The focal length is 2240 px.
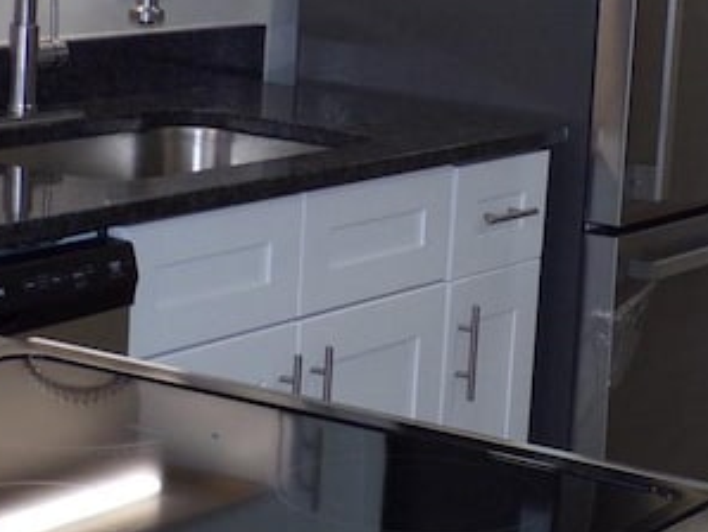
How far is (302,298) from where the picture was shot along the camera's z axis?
10.5ft

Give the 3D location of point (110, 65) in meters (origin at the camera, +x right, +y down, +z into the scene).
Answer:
(-0.40, -0.33, 3.68)

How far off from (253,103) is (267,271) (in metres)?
0.64

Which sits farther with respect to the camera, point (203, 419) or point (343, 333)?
point (343, 333)

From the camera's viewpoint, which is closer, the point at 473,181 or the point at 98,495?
the point at 98,495

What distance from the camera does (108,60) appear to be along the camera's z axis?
3.68 metres

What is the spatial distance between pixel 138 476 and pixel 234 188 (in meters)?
1.40

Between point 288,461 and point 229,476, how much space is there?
66 millimetres

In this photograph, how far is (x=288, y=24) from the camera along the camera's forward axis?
13.2 ft

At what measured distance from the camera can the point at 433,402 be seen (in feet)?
11.5

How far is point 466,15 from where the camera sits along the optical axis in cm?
376

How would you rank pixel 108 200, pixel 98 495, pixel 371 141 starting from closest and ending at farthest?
1. pixel 98 495
2. pixel 108 200
3. pixel 371 141

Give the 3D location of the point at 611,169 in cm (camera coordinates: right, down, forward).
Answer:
(42, -16, 364)

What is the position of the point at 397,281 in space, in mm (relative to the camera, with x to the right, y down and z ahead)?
(66, 23, 3378)

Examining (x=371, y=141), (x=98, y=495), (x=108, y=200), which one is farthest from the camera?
(x=371, y=141)

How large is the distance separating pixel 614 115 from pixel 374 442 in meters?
1.95

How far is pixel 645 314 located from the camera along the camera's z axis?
12.3 ft

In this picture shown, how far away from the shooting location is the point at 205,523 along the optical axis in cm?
154

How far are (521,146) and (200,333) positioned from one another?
2.54 feet

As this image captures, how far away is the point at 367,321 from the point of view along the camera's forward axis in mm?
3329

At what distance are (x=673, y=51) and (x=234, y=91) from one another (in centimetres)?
75

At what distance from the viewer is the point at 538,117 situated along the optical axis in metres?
3.70
